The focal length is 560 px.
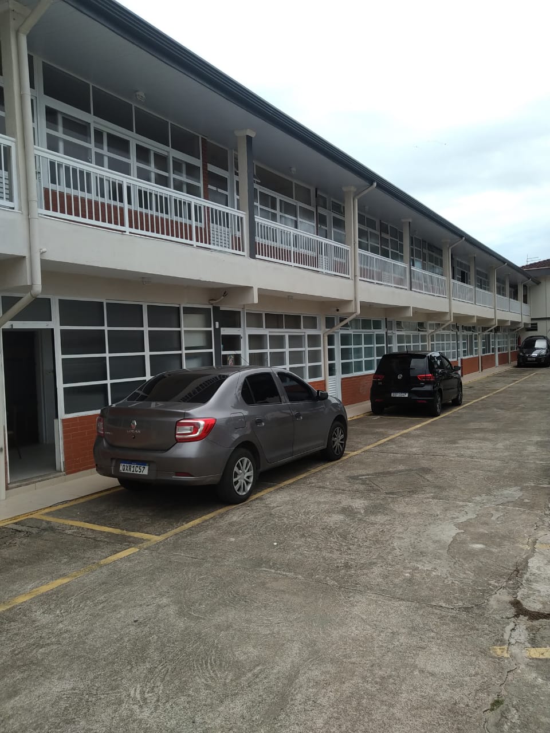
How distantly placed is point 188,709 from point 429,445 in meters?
8.06

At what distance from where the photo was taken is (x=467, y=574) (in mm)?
4449

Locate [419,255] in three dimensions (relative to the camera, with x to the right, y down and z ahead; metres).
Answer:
(6.06, -4.67, 23.45)

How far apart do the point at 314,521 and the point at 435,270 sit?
2140 centimetres

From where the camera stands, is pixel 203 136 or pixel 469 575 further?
pixel 203 136

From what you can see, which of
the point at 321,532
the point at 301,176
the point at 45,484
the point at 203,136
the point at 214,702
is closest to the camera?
the point at 214,702

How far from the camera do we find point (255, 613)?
384 cm

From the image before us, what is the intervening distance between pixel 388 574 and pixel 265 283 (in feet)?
24.6

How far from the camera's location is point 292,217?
48.4 feet

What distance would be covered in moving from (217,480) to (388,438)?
18.6ft

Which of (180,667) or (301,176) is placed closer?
(180,667)

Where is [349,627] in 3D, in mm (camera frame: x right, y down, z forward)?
(486, 1698, 3645)

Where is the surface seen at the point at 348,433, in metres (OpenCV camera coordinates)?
(1.55, 1.42, 11.80)

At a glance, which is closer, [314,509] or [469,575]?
[469,575]

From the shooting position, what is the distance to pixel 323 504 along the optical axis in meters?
6.54

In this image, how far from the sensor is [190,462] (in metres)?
5.88

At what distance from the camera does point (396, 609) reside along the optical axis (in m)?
3.88

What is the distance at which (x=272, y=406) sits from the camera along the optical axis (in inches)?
284

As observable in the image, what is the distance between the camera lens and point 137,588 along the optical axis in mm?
4297

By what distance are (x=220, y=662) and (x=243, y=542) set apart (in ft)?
6.74

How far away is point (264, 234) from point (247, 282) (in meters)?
1.73

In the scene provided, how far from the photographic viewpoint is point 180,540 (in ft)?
17.6

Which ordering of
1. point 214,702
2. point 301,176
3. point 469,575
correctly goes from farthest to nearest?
point 301,176, point 469,575, point 214,702
